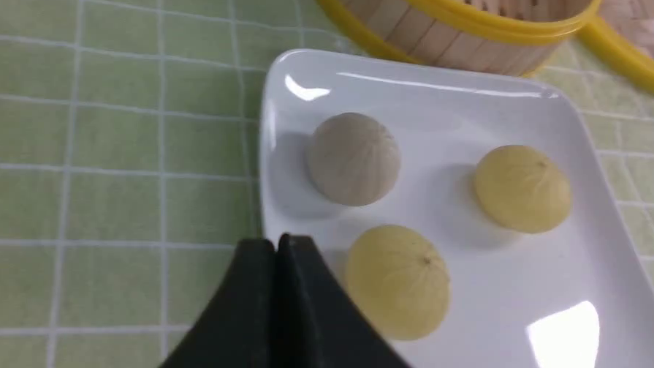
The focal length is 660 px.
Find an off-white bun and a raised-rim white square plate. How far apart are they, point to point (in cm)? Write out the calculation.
Off-white bun: pixel (354, 160), depth: about 34.3 cm
Raised-rim white square plate: pixel (555, 308), depth: about 36.7 cm
Offset in the image plane: about 14.2 cm
Depth offset = 36.7 - 34.3 = 2.4 cm
Straight-line distance = sqrt(offset in the image plane^2 + depth offset^2) = sqrt(14.2^2 + 2.4^2) = 14.4 cm
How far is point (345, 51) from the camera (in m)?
0.444
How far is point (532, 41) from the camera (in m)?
0.422
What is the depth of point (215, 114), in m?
0.384
